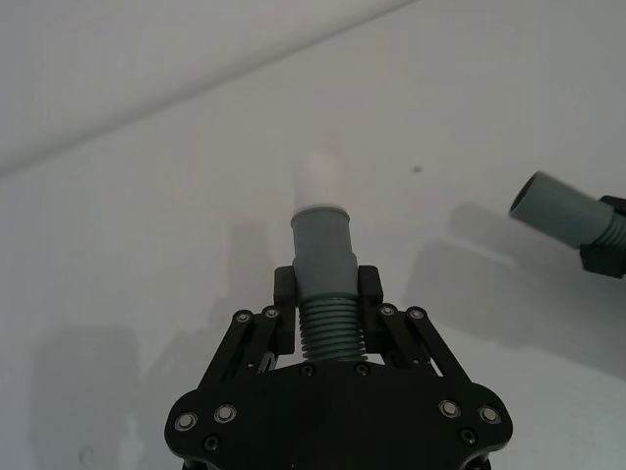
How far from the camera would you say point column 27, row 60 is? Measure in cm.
25.5 cm
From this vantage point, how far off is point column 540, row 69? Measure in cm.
33.8 cm
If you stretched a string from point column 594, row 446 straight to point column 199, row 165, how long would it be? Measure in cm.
30.1 cm
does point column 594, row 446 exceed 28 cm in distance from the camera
No
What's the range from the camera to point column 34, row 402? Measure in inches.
8.4 in
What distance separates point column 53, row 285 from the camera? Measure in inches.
9.8 in
